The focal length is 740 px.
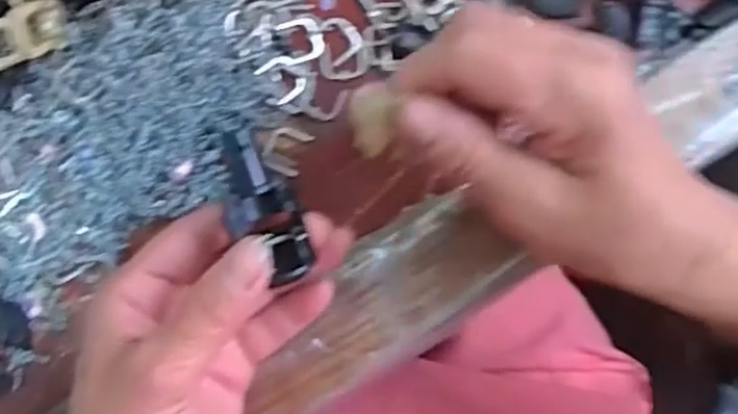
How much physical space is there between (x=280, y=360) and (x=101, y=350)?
0.082 m

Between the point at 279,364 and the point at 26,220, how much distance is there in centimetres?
11.9

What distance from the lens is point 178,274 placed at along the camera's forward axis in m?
0.257

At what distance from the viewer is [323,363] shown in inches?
11.89

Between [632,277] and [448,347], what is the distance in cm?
18.9

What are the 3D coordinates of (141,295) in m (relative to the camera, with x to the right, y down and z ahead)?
(-0.078, 0.030, 0.250)

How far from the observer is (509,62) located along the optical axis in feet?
0.716

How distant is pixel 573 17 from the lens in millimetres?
323

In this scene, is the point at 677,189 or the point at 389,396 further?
the point at 389,396

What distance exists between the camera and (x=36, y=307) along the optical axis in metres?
0.303

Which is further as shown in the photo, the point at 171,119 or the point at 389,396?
the point at 389,396

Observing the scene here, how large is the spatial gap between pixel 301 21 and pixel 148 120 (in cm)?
7.8

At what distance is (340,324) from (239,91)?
0.104 meters

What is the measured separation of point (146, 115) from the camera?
294mm

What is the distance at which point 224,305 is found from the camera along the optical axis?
0.234 m

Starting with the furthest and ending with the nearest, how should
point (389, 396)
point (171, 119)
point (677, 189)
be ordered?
point (389, 396)
point (171, 119)
point (677, 189)

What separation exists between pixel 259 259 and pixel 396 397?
0.504 ft

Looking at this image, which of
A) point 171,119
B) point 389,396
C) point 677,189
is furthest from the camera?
point 389,396

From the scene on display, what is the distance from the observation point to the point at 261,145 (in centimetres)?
31.2

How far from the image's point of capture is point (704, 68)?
1.043 feet

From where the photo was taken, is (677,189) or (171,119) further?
(171,119)

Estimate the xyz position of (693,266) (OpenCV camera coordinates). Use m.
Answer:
(0.097, 0.017, 0.240)

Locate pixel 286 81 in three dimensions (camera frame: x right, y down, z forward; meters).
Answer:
(-0.036, -0.054, 0.311)
